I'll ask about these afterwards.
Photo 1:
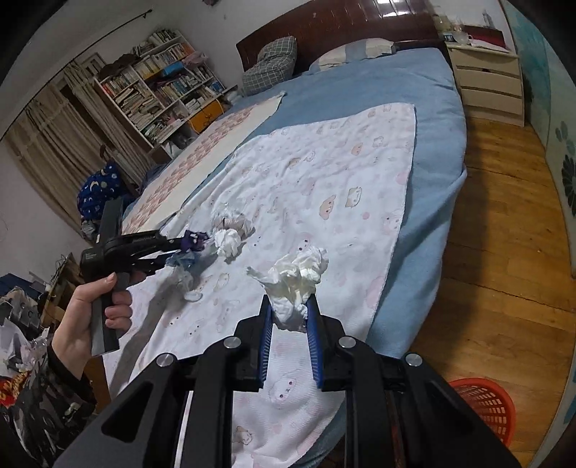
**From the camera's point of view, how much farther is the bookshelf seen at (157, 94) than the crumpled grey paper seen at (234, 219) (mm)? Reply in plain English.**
That's about 1300 millimetres.

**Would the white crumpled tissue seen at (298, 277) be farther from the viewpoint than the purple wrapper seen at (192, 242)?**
no

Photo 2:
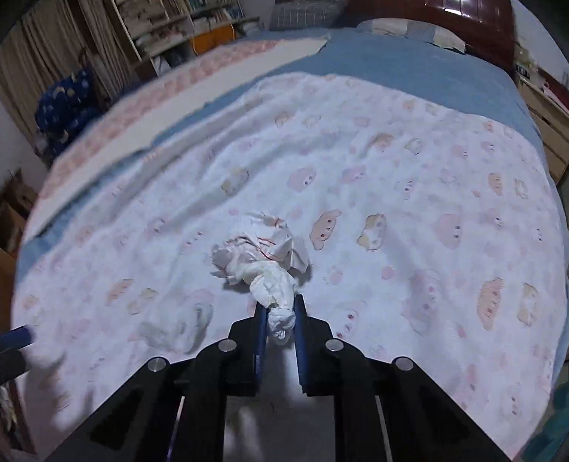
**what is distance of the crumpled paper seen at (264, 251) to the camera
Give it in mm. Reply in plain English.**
143 millimetres.

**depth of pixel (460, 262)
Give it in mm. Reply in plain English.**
Depth: 129 millimetres.

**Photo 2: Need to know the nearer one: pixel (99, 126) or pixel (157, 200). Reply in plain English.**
That's pixel (157, 200).

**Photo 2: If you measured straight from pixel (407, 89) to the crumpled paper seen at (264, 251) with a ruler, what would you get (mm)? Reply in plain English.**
422 millimetres

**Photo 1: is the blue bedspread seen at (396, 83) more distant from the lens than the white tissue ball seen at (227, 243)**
yes

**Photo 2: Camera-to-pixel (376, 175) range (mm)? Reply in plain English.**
Maybe 206 millimetres.

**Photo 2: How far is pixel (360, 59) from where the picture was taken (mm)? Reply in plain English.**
Maybe 472 millimetres.

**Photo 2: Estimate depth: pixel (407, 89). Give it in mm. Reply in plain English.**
Maybe 330 millimetres.

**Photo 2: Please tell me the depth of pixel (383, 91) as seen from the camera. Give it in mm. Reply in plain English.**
Approximately 325 millimetres.

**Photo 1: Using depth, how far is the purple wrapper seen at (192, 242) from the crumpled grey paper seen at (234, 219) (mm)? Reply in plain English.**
About 72 millimetres, straight-line.

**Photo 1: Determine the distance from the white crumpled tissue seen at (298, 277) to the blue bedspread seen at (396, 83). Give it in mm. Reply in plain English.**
Roughly 682 millimetres.

